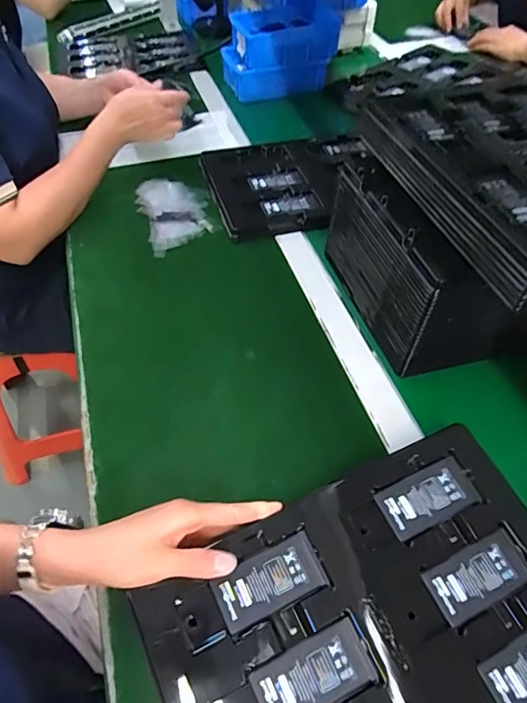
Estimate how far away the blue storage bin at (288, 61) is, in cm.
102.6
